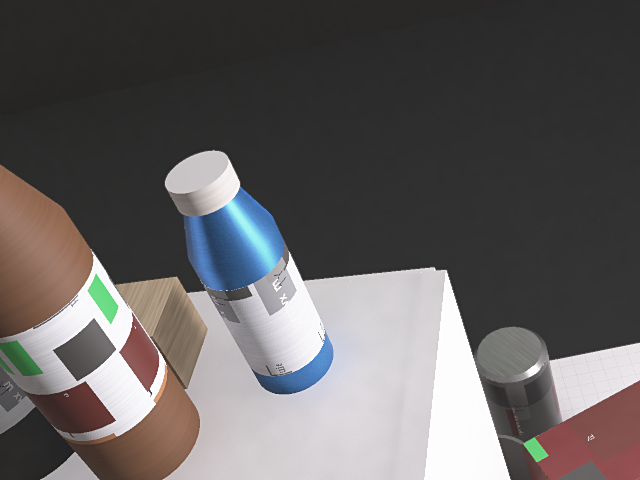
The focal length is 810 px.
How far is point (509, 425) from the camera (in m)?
0.756
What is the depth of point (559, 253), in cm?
197.0
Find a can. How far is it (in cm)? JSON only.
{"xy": [517, 382], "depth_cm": 71.0}
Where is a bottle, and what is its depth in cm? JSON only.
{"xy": [249, 275], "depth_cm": 36.3}
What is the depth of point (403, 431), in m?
0.373
